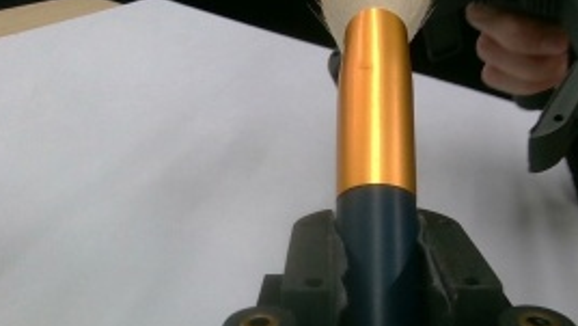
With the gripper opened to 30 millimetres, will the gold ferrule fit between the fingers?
Yes
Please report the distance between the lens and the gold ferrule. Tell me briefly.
The distance from the camera to the gold ferrule is 83 millimetres.
